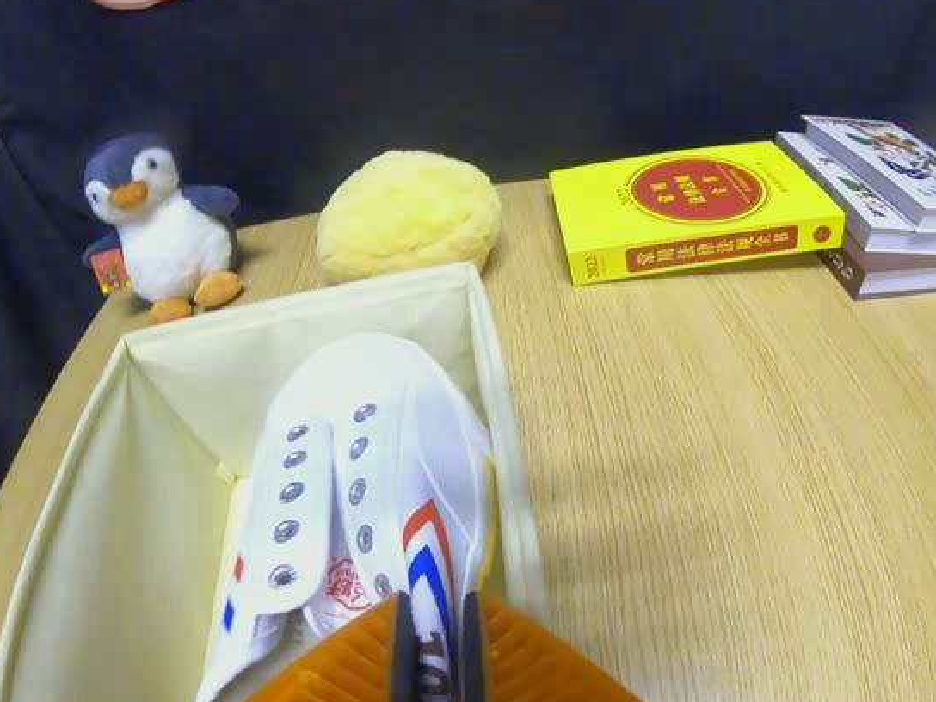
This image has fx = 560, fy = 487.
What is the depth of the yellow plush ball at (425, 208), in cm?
48.0
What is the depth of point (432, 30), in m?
0.572
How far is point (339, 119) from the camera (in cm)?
67.9
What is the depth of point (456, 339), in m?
0.268
